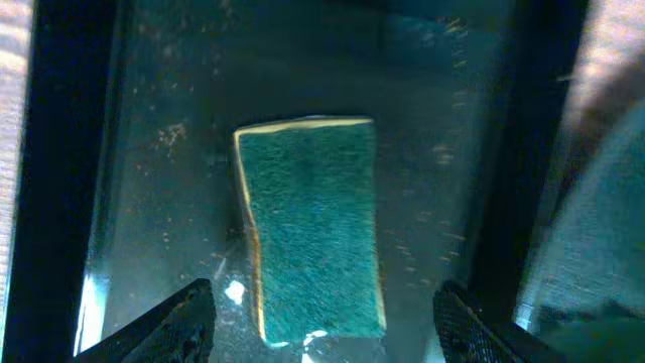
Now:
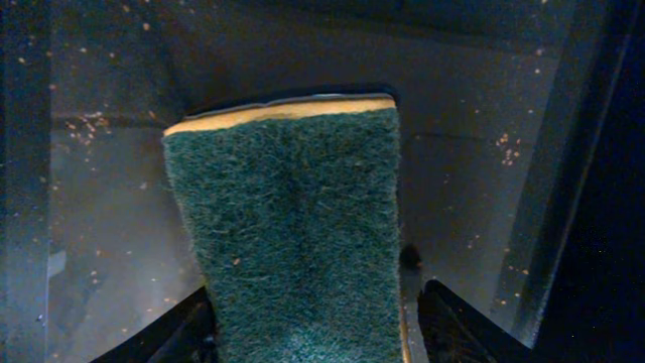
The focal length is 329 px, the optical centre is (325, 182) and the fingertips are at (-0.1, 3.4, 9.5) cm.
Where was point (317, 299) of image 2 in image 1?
[322, 243]
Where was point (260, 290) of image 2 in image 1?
[288, 233]
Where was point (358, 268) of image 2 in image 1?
[349, 219]
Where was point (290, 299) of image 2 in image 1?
[305, 242]
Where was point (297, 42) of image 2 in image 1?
[306, 75]
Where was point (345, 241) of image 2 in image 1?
[341, 202]
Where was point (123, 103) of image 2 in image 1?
[196, 118]
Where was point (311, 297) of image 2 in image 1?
[318, 241]
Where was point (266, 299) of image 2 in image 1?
[291, 240]
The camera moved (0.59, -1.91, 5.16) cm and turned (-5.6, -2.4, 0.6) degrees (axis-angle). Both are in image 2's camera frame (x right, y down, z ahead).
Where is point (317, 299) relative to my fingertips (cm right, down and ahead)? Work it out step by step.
In image 1: (322, 243)
Lens distortion: small
Corrected for the turn = (322, 243) rotated by (5.6, 2.4, -0.6) degrees = (336, 210)
Disparity in y = 210 - 299 = -89 px
Pixels from centre = 210 - 182 = 28 px
Depth = (focal length × move down - pixels from centre × move ahead) / disparity = (329 × (-1.91) - 28 × 5.16) / (-89) = (-628.39 - 144.48) / (-89) = -772.87 / (-89) = 8.7 cm
Right of the camera = (x - centre x) × depth / focal length = (317 - 325) × 8.7 / 329 = -0.2 cm
Down from the camera = (y - centre y) × depth / focal length = (299 - 182) × 8.7 / 329 = 3.1 cm
Offset = (right, down, depth) - fingertips = (-0.2, 3.1, 8.7) - (-0.1, 3.4, 9.5) = (-0.1, -0.3, -0.8) cm
Between the fingers? yes
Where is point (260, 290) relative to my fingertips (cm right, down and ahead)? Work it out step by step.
In image 1: (288, 233)
Lens distortion: small
Corrected for the turn = (288, 233) rotated by (5.6, 2.4, -0.6) degrees = (303, 201)
Disparity in y = 201 - 290 = -89 px
Pixels from centre = 201 - 182 = 19 px
Depth = (focal length × move down - pixels from centre × move ahead) / disparity = (329 × (-1.91) - 19 × 5.16) / (-89) = (-628.39 - 98.04) / (-89) = -726.43 / (-89) = 8.2 cm
Right of the camera = (x - centre x) × depth / focal length = (260 - 325) × 8.2 / 329 = -1.6 cm
Down from the camera = (y - centre y) × depth / focal length = (290 - 182) × 8.2 / 329 = 2.7 cm
Offset = (right, down, depth) - fingertips = (-1.6, 2.7, 8.2) - (-0.1, 3.4, 9.5) = (-1.5, -0.7, -1.3) cm
Between the fingers? maybe
